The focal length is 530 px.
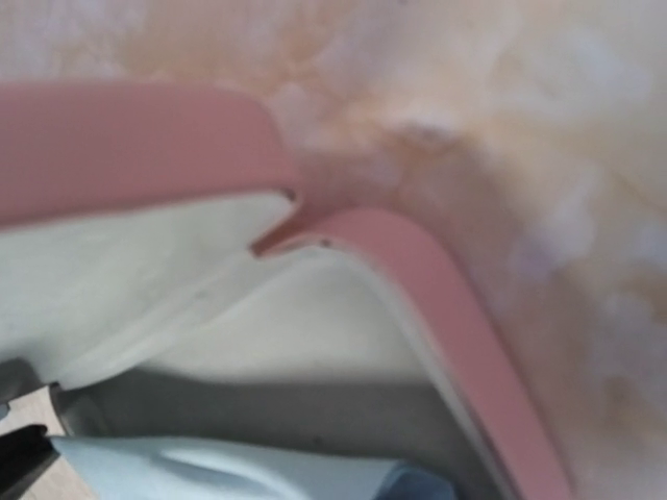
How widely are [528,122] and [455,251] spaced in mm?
22

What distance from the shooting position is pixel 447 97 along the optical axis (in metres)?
0.069

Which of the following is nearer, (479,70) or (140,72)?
(479,70)

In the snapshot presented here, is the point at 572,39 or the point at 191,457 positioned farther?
the point at 191,457

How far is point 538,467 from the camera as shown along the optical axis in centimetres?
7.1

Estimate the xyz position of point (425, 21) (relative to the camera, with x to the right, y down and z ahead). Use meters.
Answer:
(0.013, -0.031, 0.067)

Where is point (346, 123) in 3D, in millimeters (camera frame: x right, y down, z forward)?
(3, -19, 80)

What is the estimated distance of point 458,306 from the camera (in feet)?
0.235

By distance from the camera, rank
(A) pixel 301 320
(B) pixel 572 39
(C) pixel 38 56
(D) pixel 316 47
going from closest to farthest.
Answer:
1. (B) pixel 572 39
2. (D) pixel 316 47
3. (A) pixel 301 320
4. (C) pixel 38 56

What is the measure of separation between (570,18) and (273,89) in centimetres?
4.8

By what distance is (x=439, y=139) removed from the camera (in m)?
0.072

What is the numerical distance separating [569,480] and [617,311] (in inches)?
1.23

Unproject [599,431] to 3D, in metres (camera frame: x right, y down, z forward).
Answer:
(0.040, 0.027, 0.072)

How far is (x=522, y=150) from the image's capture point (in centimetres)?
6.6

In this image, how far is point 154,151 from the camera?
0.049 metres

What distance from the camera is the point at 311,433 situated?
0.109 metres

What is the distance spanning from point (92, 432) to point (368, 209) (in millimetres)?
140

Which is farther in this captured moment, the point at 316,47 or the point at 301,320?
the point at 301,320

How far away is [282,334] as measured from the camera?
0.341ft

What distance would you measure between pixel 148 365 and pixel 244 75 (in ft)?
0.282

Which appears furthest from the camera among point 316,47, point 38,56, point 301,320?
point 38,56

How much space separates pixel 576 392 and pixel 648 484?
0.064 feet

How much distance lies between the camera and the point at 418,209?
78 millimetres
